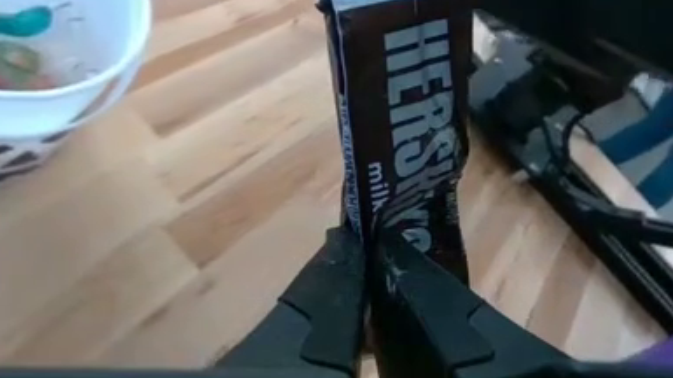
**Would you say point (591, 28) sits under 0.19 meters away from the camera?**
yes

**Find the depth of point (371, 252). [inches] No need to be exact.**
4 inches from the camera.

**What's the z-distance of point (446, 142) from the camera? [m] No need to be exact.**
Roughly 0.10 meters.

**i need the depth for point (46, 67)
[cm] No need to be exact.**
Roughly 33 centimeters from the viewpoint.

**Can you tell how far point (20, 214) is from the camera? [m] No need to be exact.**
Looks like 0.32 meters.

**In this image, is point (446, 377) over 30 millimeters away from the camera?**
yes

